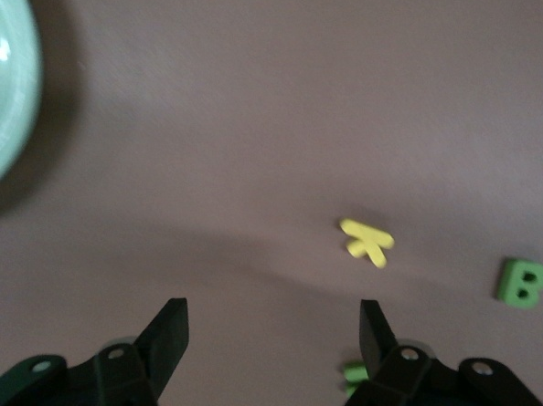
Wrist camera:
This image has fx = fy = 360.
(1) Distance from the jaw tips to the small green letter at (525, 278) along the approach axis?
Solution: Roughly 73 millimeters ahead of the tips.
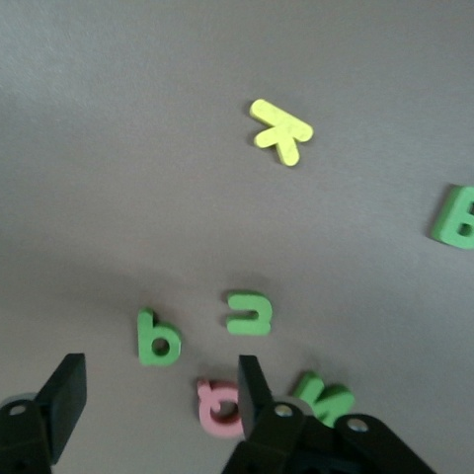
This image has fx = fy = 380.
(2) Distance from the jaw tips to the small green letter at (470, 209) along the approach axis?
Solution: Roughly 45 millimeters ahead of the tips.
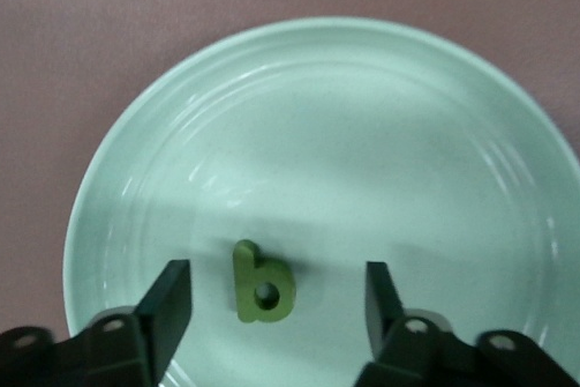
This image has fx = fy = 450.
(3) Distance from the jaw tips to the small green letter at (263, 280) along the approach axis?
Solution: Roughly 13 millimeters ahead of the tips.
